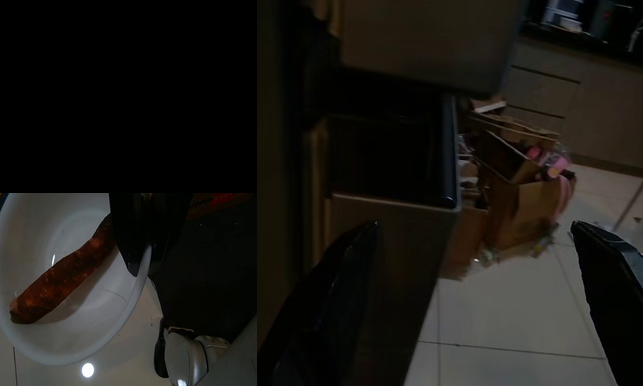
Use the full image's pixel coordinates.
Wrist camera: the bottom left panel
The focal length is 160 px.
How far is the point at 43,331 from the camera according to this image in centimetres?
13.2

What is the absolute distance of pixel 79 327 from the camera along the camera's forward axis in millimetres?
130

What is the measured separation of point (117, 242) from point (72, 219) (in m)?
0.104

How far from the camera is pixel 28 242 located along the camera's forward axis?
151 mm

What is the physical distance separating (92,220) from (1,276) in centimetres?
9.2

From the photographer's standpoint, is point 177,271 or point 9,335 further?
point 177,271

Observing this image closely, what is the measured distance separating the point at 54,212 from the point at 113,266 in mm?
78

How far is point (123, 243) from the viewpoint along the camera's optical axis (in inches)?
2.78

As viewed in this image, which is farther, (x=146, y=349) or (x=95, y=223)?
(x=146, y=349)

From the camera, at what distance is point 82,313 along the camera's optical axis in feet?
0.449

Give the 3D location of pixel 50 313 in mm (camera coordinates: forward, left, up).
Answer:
(143, 69, -21)

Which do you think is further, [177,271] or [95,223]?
[177,271]

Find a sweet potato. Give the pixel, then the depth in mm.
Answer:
(60, 279), 132 mm

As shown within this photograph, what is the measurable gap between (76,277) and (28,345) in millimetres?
60

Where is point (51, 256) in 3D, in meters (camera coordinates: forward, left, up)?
(0.159, 0.076, 0.033)

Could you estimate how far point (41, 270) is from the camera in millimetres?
161

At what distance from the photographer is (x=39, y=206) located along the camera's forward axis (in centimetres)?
14.7

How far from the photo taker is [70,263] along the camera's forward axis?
131 mm

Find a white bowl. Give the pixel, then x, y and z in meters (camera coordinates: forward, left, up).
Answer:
[72,314], at (0.140, 0.048, -0.021)
